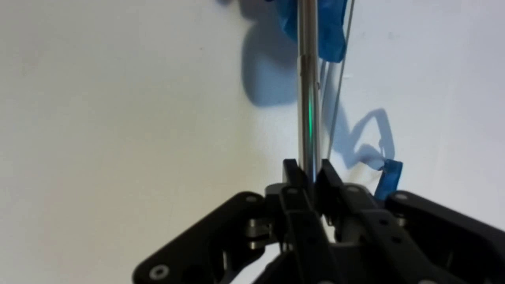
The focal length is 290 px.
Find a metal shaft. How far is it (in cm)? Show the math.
Location: (309, 156)
Opposite edges: (298, 93), (318, 92)
Size in pixels = sqrt((318 - 298)^2 + (93 - 92)^2) = 20 px
Actual size ≈ 1.1 cm
Depth = focal length * actual size / size in pixels = 290 * 1.1 / 20 = 15.9 cm
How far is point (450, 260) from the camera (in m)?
0.10
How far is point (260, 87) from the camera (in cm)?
23.5
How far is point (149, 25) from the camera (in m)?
0.22
